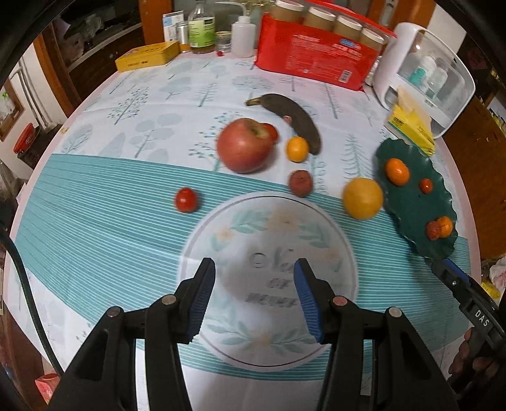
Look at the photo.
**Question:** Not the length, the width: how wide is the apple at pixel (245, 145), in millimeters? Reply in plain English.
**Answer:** The apple at pixel (245, 145) is approximately 64 mm in width.

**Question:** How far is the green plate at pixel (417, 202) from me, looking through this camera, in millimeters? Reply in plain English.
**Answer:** Seen from the camera, the green plate at pixel (417, 202) lies at a depth of 247 mm.

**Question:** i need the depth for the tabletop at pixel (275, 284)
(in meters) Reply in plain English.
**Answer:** The distance between the lens and the tabletop at pixel (275, 284) is 0.190 m.

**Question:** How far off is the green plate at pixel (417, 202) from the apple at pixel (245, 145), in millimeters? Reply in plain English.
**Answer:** distance from the apple at pixel (245, 145) to the green plate at pixel (417, 202) is roughly 303 mm

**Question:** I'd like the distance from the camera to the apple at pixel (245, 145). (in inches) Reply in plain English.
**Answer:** The apple at pixel (245, 145) is at a depth of 7.7 in.

